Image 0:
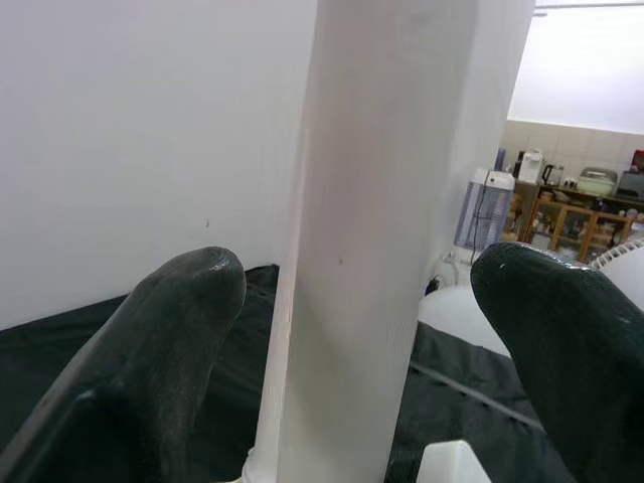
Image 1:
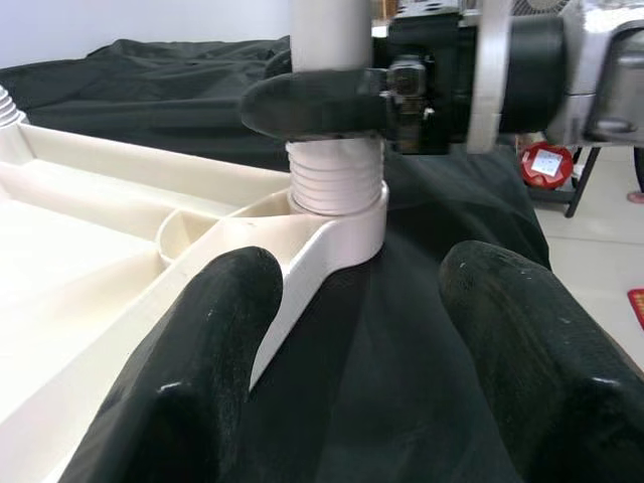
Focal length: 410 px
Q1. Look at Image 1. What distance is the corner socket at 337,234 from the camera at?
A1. 8.9 inches.

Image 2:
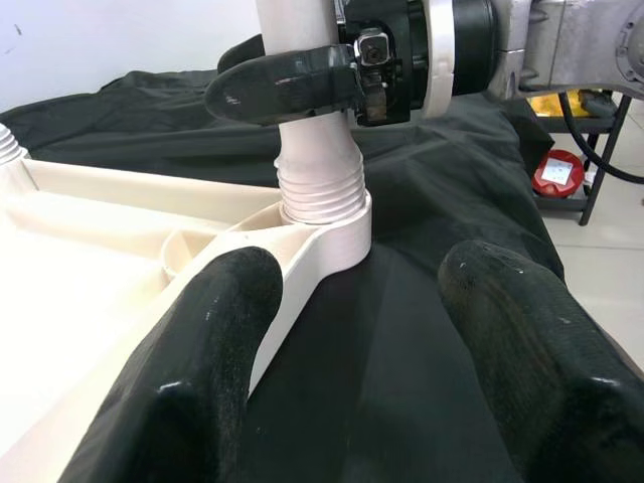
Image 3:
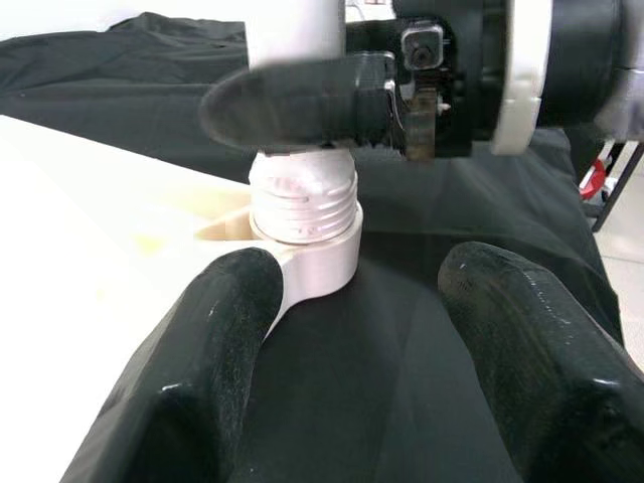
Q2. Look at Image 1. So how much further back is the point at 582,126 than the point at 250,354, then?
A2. 3.3 inches.

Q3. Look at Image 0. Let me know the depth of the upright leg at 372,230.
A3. 3.9 inches.

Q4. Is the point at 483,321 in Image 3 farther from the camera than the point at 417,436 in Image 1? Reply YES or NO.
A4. NO.

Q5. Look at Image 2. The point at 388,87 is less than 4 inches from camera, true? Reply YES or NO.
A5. NO.

